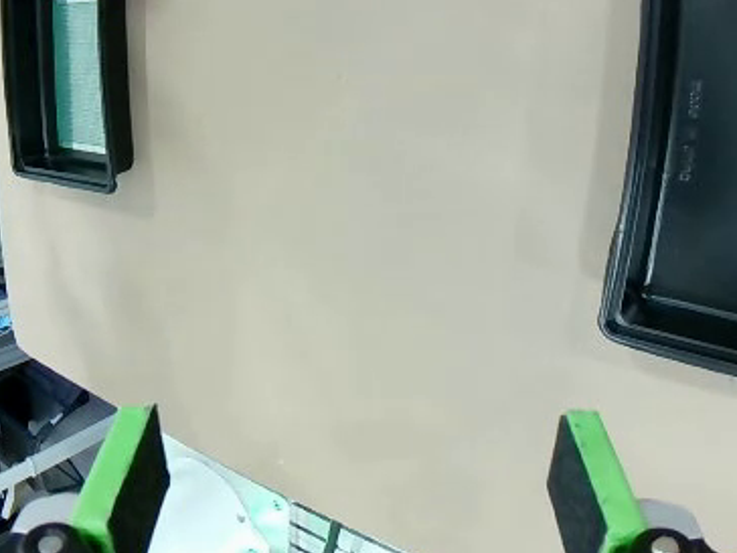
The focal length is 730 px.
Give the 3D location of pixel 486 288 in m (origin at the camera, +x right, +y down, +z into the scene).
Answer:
(0.061, 0.007, 0.368)

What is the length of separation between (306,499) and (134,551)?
402 mm

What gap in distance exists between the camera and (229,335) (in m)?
0.488

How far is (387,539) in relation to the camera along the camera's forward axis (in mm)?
460

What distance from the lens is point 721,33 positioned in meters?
0.266

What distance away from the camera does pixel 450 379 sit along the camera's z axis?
0.396 meters

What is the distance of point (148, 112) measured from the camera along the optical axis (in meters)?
0.471

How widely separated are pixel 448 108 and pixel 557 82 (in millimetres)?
59

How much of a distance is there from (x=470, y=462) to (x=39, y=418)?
93.98 inches

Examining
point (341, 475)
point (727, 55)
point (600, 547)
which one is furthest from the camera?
point (341, 475)

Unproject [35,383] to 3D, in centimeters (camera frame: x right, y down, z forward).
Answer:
(-118.0, 39.8, 237.9)

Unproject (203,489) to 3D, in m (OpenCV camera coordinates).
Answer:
(-0.175, 0.230, 0.742)

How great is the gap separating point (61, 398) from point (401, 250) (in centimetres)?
221.4

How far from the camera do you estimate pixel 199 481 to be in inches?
29.48

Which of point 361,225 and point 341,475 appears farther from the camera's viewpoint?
point 341,475

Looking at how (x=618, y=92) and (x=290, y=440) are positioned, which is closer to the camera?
(x=618, y=92)

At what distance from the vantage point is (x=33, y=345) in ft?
2.168

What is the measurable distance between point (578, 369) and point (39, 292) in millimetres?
491

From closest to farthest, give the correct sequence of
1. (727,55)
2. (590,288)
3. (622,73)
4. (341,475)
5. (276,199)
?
(727,55)
(622,73)
(590,288)
(276,199)
(341,475)

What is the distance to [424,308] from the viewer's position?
39.3cm

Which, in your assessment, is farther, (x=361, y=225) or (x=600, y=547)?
(x=361, y=225)

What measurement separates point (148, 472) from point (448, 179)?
0.883 ft

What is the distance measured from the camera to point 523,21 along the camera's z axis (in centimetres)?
31.6
